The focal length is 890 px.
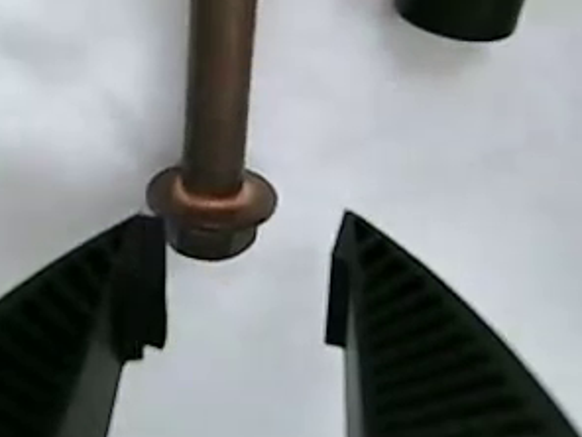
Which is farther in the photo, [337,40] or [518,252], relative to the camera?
[518,252]

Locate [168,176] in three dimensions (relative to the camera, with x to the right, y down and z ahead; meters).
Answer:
(-0.020, -0.007, 0.142)

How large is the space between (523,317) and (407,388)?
85 millimetres

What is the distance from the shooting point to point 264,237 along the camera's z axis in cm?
16.0

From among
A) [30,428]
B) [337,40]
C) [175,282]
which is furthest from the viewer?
[175,282]

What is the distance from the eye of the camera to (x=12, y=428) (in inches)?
3.60

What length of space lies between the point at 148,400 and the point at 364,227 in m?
0.070

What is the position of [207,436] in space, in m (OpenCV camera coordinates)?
(-0.017, 0.044, 0.185)

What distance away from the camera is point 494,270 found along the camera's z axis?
171mm

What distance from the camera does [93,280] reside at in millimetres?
117

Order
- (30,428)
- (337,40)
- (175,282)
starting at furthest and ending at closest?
(175,282), (337,40), (30,428)

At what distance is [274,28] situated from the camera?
13.8 centimetres

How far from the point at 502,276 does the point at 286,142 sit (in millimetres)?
51

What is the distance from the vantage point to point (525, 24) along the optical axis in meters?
0.143

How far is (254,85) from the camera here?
14.3 centimetres

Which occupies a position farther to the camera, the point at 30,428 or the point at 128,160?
the point at 128,160

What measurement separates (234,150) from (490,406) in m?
0.055

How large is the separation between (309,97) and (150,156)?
0.094ft

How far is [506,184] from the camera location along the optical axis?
0.160 metres

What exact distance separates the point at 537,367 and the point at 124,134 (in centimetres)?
9.6

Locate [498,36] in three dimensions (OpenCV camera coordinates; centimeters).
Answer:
(3.0, -2.6, 12.9)

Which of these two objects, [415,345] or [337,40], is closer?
[415,345]

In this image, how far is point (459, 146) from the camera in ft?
0.507
